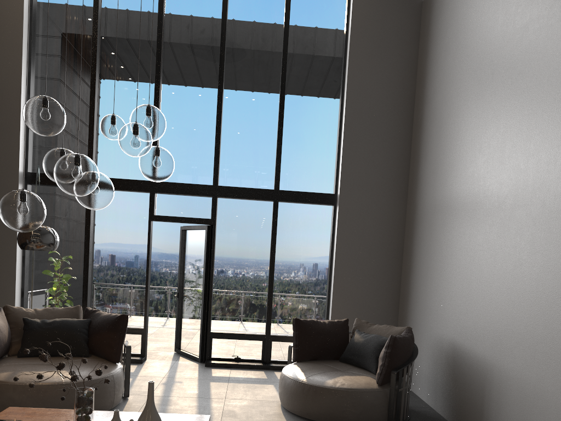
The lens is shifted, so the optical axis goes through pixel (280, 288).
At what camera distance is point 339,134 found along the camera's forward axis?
22.0 ft

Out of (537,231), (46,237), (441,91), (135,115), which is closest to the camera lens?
(135,115)

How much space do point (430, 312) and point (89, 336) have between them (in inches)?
149

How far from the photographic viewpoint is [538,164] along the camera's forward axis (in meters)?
3.60

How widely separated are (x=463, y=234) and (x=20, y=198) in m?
3.93

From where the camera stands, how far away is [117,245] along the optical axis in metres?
6.73

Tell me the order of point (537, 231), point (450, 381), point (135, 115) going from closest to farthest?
point (135, 115) → point (537, 231) → point (450, 381)

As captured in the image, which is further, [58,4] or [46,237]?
[58,4]

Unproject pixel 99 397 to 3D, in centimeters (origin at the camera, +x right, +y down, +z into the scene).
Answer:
(-165, 99, 438)

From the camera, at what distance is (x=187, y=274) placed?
7.31 metres

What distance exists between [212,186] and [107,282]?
78.9 inches

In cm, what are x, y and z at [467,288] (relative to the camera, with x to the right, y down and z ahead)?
(182, 0, 466)

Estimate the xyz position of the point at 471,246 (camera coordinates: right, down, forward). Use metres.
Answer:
(1.84, -0.40, 4.61)

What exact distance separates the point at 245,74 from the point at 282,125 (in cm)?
89

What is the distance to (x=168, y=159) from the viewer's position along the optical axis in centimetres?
319

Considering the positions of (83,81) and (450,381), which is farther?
(83,81)

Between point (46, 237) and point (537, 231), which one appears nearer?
point (537, 231)

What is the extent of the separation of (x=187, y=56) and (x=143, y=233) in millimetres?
2527

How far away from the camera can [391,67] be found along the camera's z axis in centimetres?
654

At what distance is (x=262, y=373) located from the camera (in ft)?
21.3

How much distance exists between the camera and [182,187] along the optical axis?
6.63 meters

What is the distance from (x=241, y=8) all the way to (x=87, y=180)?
205 inches

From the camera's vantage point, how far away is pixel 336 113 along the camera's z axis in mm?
6797
